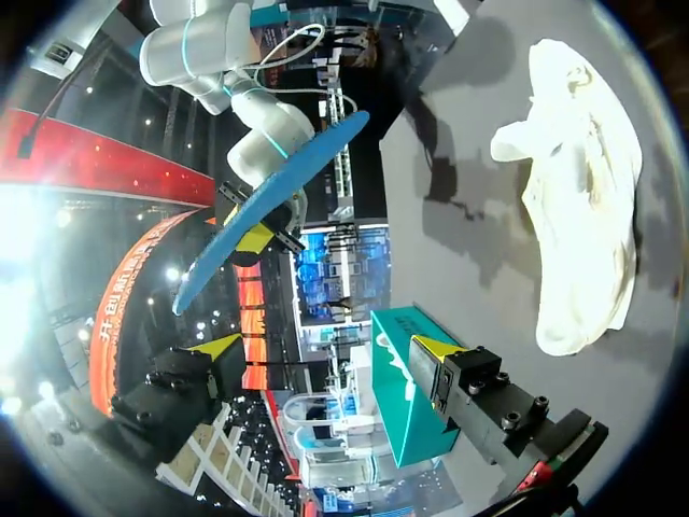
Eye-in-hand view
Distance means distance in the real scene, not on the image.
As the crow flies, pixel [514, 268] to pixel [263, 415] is 7.12 m.
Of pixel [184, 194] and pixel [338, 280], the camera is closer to pixel [184, 194].
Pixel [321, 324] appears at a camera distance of 6.11 m.
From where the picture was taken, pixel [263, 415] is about 5.19 m away.
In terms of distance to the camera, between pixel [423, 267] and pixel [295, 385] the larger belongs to pixel [295, 385].
